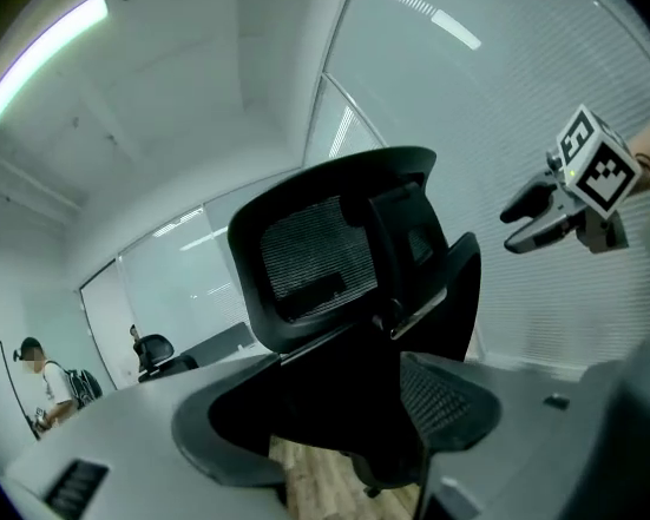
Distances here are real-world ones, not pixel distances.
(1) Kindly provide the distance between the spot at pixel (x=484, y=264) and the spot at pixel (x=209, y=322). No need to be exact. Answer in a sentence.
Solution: Measured in 3D, the distance from the spot at pixel (x=484, y=264) to the spot at pixel (x=209, y=322) is 2307mm.
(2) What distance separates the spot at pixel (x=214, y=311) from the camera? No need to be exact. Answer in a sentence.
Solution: The spot at pixel (x=214, y=311) appears at a camera distance of 1678mm.
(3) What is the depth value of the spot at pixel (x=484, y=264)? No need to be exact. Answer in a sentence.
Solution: From where the picture was taken, the spot at pixel (x=484, y=264) is about 699mm away.
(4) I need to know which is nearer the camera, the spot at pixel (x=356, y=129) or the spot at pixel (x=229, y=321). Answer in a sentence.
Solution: In this photo, of the spot at pixel (x=356, y=129) and the spot at pixel (x=229, y=321), the one closer to the camera is the spot at pixel (x=356, y=129).
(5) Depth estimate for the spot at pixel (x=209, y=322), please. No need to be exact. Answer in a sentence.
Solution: The estimated depth of the spot at pixel (x=209, y=322) from the camera is 1645mm.
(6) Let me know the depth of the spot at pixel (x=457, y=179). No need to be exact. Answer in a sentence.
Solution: The spot at pixel (x=457, y=179) appears at a camera distance of 668mm.
